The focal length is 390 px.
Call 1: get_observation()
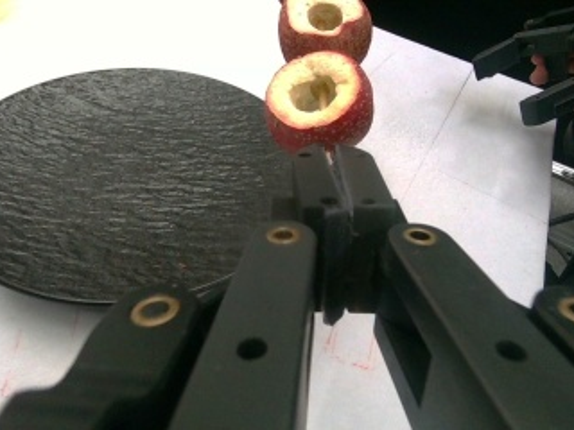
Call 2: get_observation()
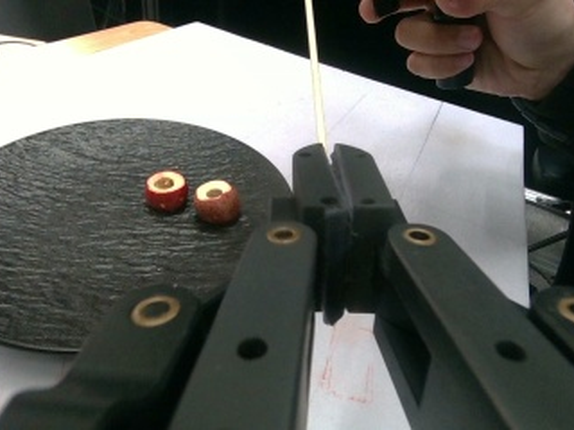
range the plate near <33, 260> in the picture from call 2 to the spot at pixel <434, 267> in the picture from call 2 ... 22.0 cm.
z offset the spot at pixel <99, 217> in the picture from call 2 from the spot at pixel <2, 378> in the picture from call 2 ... 7.1 cm.
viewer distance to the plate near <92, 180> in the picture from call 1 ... 24.0 cm.
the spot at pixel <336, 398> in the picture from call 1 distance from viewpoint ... 18.5 cm.
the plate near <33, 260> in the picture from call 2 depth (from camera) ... 21.6 cm.
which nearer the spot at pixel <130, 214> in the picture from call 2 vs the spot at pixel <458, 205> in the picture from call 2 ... The spot at pixel <130, 214> in the picture from call 2.
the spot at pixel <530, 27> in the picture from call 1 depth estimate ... 35.0 cm.
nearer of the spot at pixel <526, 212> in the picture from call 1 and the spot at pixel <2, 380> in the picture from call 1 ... The spot at pixel <2, 380> in the picture from call 1.
